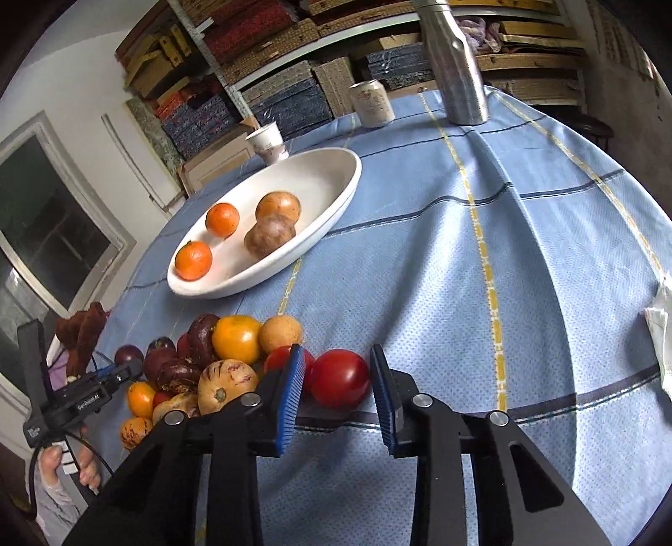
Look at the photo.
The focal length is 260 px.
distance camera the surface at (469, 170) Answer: 21.2cm.
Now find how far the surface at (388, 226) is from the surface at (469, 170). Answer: 10.7cm.
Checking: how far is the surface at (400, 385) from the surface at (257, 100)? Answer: 150.1cm.
